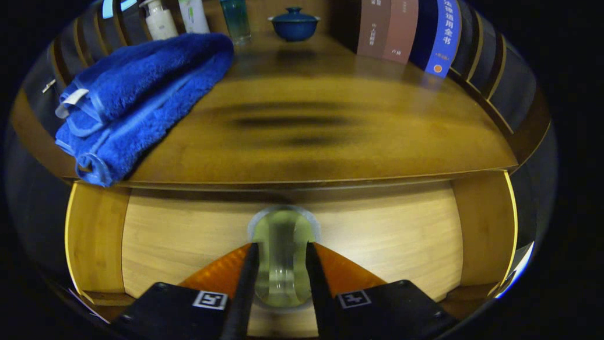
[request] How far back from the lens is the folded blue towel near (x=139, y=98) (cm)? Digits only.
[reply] 8.5
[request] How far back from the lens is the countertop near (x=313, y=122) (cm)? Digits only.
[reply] 11.8
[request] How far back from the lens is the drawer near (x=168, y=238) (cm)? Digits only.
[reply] 17.4
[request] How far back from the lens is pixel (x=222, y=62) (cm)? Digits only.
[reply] 14.5
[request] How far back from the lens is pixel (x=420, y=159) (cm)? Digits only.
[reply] 10.3
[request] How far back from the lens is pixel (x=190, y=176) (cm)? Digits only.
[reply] 9.3
